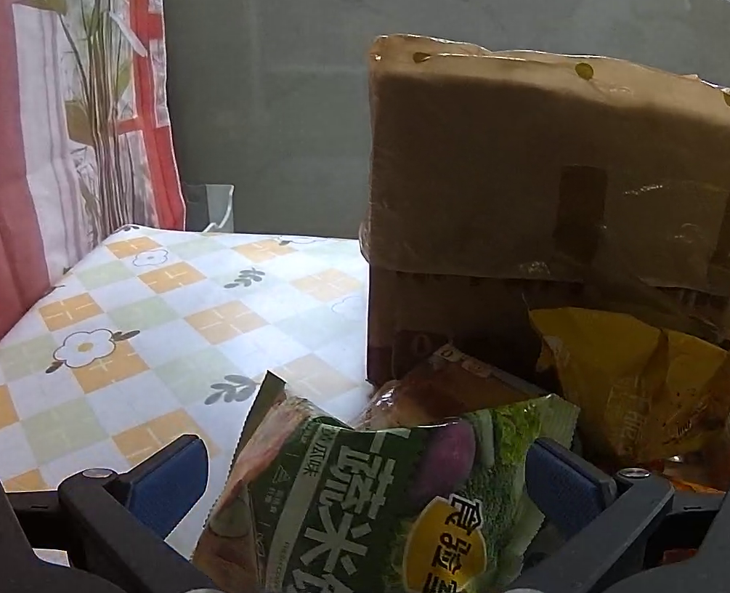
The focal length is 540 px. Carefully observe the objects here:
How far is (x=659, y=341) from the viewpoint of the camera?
0.245m

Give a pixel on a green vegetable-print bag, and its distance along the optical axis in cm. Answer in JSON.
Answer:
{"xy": [383, 499], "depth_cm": 17.3}

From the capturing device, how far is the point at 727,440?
0.935 ft

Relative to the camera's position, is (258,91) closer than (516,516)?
No

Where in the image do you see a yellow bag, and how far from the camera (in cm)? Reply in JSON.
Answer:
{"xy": [630, 390], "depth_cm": 25.0}

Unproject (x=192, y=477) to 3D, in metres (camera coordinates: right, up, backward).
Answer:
(-0.044, -0.046, -0.128)

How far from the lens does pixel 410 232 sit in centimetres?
32.9

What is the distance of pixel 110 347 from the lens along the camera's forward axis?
1.355ft

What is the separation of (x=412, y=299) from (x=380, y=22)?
1.287m

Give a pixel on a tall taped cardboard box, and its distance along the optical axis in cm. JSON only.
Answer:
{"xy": [579, 201], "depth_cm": 29.8}

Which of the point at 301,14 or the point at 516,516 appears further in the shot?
the point at 301,14

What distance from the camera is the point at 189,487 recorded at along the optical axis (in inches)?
4.96

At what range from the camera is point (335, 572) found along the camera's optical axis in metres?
0.162

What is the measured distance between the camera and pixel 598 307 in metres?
0.327

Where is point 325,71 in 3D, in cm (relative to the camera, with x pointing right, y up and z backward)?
(-11.0, 63.4, -144.4)

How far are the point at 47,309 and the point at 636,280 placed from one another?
498 mm

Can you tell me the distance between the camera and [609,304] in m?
0.324

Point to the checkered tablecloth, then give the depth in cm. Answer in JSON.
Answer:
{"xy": [121, 332], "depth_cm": 43.3}

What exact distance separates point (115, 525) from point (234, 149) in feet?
5.141

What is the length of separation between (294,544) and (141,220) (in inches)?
27.62
